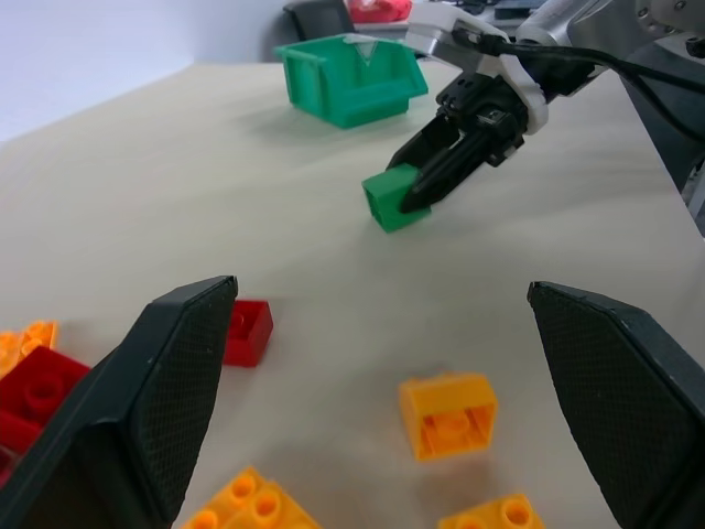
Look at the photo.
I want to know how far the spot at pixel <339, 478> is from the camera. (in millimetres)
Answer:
approximately 171 millimetres
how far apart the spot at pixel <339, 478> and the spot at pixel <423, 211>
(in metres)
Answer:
approximately 0.192 metres
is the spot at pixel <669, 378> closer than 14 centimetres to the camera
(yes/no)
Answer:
yes
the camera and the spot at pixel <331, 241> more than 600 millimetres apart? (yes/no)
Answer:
no
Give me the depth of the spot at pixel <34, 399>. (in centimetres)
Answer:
approximately 16.7 centimetres
